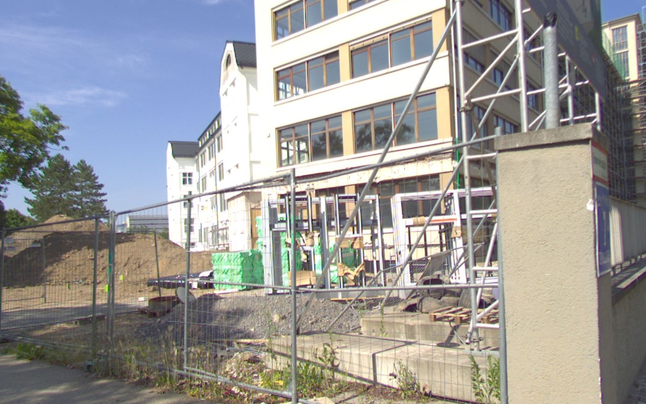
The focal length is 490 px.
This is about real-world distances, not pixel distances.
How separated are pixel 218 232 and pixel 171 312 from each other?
55.4m

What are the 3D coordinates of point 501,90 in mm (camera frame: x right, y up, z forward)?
(1552, 937, 4382)

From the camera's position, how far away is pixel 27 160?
23044 millimetres

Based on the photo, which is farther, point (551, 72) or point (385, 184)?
point (385, 184)

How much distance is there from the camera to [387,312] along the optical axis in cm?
1042

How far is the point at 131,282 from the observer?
19.5m

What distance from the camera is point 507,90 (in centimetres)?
431

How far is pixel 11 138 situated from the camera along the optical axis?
71.7 feet

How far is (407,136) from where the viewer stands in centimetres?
3615

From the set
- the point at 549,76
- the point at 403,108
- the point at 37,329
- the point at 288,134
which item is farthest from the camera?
the point at 288,134

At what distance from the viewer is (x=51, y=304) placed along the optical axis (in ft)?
49.2

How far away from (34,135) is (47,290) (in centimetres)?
875

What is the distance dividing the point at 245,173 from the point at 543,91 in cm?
4162

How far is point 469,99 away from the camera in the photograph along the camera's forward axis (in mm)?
4535

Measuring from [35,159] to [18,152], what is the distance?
119 centimetres

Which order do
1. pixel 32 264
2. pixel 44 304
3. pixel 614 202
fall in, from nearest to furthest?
1. pixel 614 202
2. pixel 44 304
3. pixel 32 264

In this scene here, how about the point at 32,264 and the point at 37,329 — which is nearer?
the point at 37,329

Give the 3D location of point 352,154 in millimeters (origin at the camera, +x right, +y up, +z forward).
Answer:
(1686, 2619, 28230)

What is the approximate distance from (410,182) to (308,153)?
22.5 feet

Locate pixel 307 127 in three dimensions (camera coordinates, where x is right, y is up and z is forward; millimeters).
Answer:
(-927, 4392, 30402)

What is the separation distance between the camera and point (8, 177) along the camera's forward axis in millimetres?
22114

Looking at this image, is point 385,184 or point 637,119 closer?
point 385,184

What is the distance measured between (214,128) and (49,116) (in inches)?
1812
